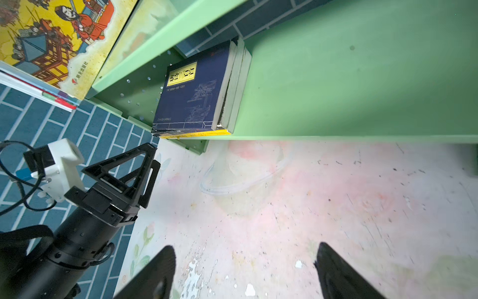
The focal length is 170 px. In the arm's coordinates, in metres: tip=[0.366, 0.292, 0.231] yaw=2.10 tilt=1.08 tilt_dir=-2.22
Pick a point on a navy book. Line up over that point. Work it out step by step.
Navy book: at (191, 100)
Going straight down, the gripper lands at: (325, 249)
Error right in the image ≈ -0.120 m
Error up in the image ≈ 0.200 m
Image right, in the arm's axes = (cos(yaw), sin(yaw)) = (cos(2.10), sin(2.10)) = (-0.505, 0.863)
Image up, in the arm's axes = (-sin(yaw), cos(yaw)) = (-0.863, -0.505)
Move = error right * image right + error up * image up = -0.120 * (-0.505, 0.863) + 0.200 * (-0.863, -0.505) = (-0.112, -0.205) m
Goal = tip + move = (0.366, 0.292) + (-0.112, -0.205) = (0.254, 0.087) m
Length of the move = sqrt((-0.112)^2 + (-0.205)^2) = 0.234 m
Lined up before moving (within 0.02 m)? 0.234 >= 0.02, so no
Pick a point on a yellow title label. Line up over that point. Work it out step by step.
Yellow title label: at (181, 75)
Going straight down, the gripper lands at: (325, 249)
Error right in the image ≈ -0.143 m
Error up in the image ≈ 0.259 m
Image right, in the arm's axes = (cos(yaw), sin(yaw)) = (cos(2.10), sin(2.10)) = (-0.505, 0.863)
Image up, in the arm's axes = (-sin(yaw), cos(yaw)) = (-0.863, -0.505)
Move = error right * image right + error up * image up = -0.143 * (-0.505, 0.863) + 0.259 * (-0.863, -0.505) = (-0.151, -0.254) m
Goal = tip + move = (0.366, 0.292) + (-0.151, -0.254) = (0.215, 0.038) m
Length of the move = sqrt((-0.151)^2 + (-0.254)^2) = 0.295 m
Lined up before moving (within 0.02 m)? 0.295 >= 0.02, so no
